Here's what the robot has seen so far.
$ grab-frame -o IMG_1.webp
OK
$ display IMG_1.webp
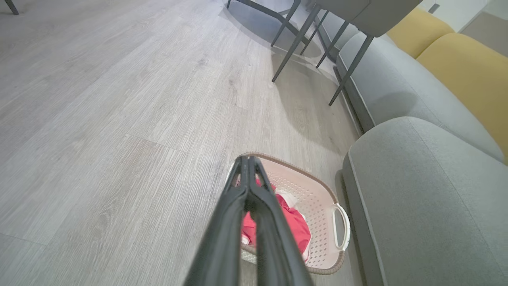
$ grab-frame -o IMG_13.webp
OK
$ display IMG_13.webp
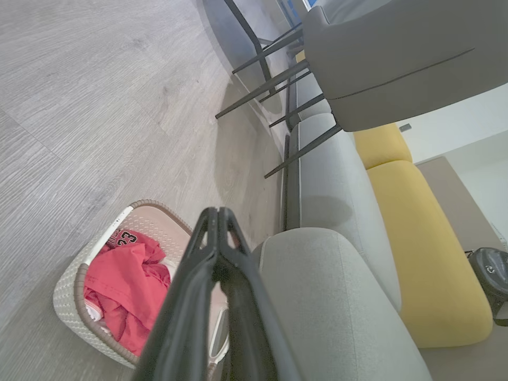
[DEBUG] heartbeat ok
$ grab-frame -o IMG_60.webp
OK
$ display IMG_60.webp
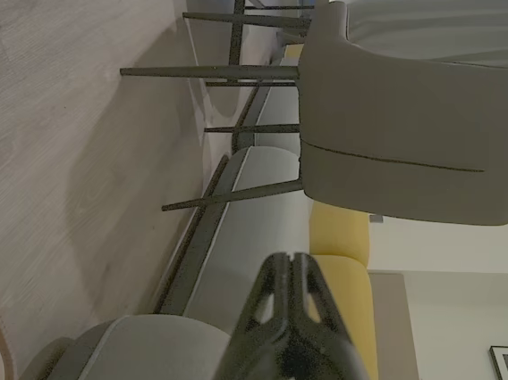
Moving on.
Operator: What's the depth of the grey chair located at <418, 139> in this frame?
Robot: 939 mm.
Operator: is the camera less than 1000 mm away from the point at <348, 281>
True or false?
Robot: False.
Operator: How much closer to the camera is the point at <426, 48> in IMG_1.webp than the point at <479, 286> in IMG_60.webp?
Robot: 873 mm.
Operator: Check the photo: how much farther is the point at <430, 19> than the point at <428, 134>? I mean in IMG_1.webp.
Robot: 1043 mm.
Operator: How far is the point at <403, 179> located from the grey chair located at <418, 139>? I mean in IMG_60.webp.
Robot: 107 mm.
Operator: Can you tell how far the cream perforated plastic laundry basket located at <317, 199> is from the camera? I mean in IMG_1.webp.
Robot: 516 mm.
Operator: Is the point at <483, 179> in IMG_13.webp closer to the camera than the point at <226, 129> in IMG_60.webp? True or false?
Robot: False.
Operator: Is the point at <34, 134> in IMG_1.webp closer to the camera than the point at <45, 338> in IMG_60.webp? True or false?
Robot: True.
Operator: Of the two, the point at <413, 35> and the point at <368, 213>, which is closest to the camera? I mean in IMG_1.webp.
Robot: The point at <368, 213>.
